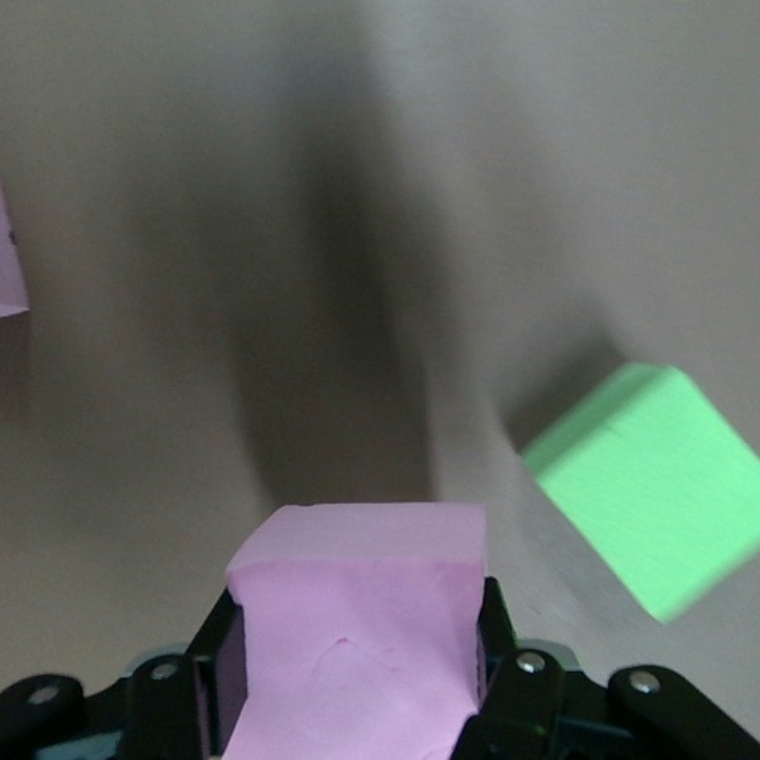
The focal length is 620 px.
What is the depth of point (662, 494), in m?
0.197
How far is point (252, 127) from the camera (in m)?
0.266
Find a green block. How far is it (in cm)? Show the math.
Position in the image: (645, 466)
Opposite edges: (591, 544), (729, 427)
Span in the image = √((729 − 591)² + (544 − 427)²) = 181 px
Actual span ≈ 5.8 cm
Depth = focal length × actual span ÷ span in the image = 620 × 5.8 ÷ 181 = 19.9 cm
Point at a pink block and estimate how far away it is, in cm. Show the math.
Position in the image: (360, 594)
Opposite edges: (246, 631), (475, 631)
Span in the image = 475 − 246 = 229 px
Actual span ≈ 5.0 cm
Depth = focal length × actual span ÷ span in the image = 620 × 5.0 ÷ 229 = 13.5 cm
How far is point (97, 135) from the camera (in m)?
0.271
